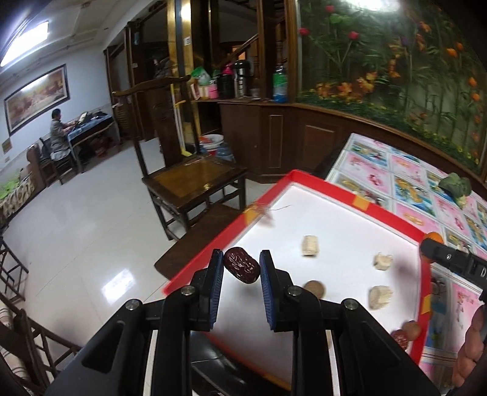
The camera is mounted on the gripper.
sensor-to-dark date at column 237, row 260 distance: 12.1 cm
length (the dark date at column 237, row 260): 2.8 cm
